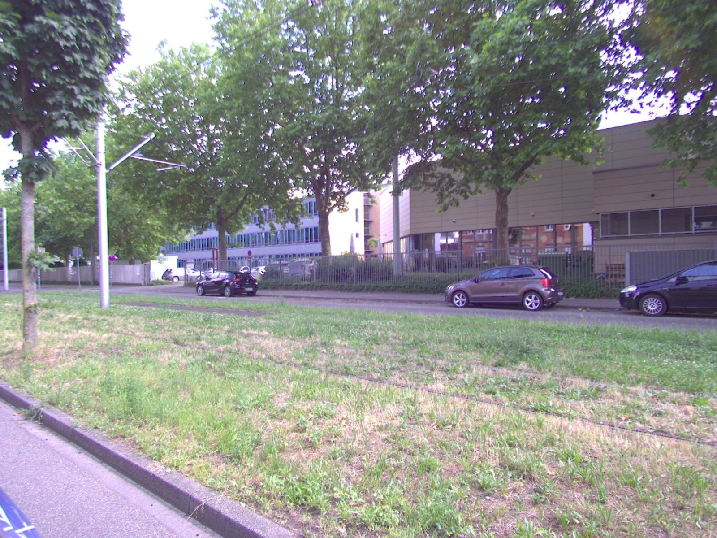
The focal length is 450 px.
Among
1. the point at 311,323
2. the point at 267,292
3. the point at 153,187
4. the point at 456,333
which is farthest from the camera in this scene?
the point at 153,187

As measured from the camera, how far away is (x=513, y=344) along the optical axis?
7.08 meters

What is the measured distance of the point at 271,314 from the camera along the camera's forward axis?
13913mm

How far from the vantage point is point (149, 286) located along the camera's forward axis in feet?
131

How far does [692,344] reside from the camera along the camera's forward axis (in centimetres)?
755

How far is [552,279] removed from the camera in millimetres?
14165

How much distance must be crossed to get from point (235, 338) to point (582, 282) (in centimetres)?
1438

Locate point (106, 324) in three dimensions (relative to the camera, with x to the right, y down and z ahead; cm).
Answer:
(-662, 142, 1152)

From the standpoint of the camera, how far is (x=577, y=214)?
2454 centimetres

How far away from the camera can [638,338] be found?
27.2ft

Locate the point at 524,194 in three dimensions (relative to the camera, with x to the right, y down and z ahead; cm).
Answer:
(957, -417, 2624)

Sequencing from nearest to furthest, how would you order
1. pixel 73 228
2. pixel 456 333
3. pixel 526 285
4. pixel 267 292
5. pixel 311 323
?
pixel 456 333, pixel 311 323, pixel 526 285, pixel 267 292, pixel 73 228

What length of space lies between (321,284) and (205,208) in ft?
43.2

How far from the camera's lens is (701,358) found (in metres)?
6.47

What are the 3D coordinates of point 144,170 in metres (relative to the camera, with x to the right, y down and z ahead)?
(-15.81, -7.08, 32.34)

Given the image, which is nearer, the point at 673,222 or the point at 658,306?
the point at 658,306

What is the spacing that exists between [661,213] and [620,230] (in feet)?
6.04

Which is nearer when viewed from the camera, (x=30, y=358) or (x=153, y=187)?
(x=30, y=358)

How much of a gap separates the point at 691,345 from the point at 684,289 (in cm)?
528

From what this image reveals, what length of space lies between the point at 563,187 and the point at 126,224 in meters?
36.1

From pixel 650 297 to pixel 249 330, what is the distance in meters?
10.4

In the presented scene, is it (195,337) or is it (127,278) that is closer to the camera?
(195,337)

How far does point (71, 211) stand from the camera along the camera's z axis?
38.6m
